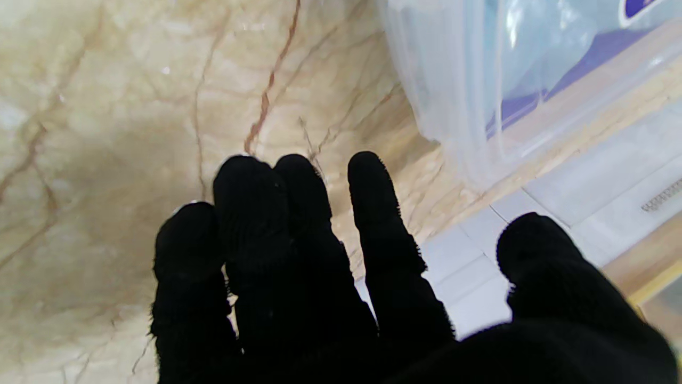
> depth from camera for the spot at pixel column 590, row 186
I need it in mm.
Approximately 368 millimetres.
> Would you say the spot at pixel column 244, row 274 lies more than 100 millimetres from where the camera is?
no
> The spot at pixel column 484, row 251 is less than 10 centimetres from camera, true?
no
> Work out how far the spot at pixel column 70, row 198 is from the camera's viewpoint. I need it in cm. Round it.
14 centimetres from the camera.
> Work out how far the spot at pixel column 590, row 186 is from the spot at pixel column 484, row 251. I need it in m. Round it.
0.17 metres
